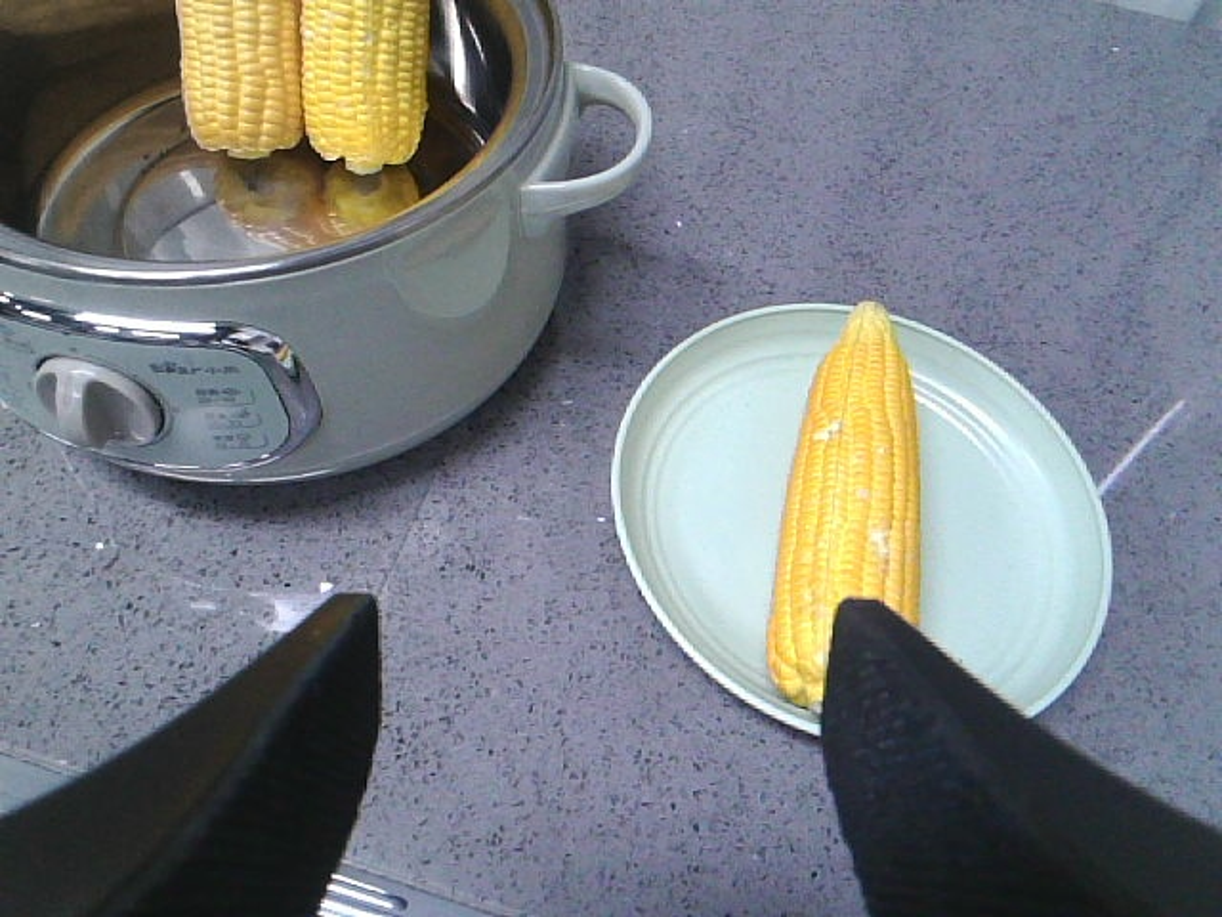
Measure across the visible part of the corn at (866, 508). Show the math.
True size ≈ 4.9 cm
Edges: (786, 498), (919, 515)
Apparent size = √((919 - 786)² + (515 - 498)²) = 134 px
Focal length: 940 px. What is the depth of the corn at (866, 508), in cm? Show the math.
Distance from the camera = focal length · true size / apparent size = 940 · 4.9 / 134 = 34.4 cm
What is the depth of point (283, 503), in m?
0.388
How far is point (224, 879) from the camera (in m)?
0.073
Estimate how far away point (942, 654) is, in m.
0.104
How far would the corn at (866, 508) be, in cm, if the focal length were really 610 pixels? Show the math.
Distance from the camera = focal length · true size / apparent size = 610 · 4.9 / 134 = 22.3 cm
